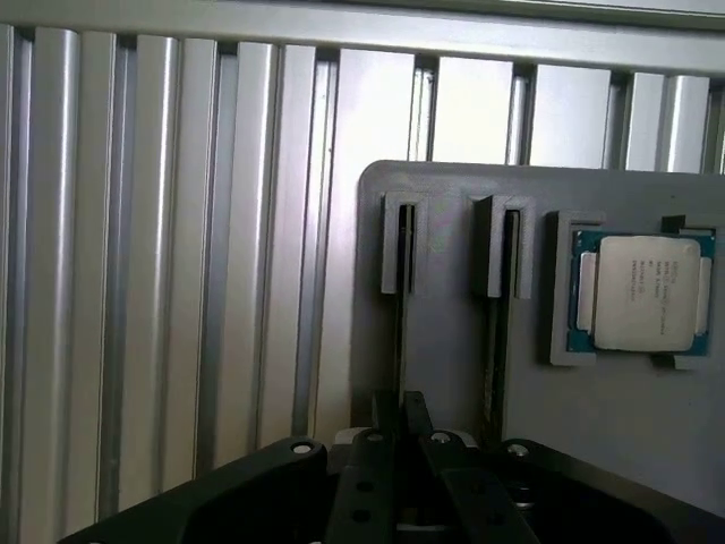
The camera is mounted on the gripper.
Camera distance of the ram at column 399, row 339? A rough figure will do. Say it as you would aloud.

One hundred sixty millimetres

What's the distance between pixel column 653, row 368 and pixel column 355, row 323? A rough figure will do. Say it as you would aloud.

One hundred nineteen millimetres

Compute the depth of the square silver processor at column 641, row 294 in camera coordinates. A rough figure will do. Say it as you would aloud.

One hundred fifty-nine millimetres

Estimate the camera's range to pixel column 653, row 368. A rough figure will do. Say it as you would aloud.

One hundred seventy-four millimetres

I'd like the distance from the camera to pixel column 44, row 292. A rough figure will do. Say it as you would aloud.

One hundred seventy-five millimetres

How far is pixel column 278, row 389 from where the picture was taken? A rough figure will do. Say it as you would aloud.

One hundred seventy-nine millimetres

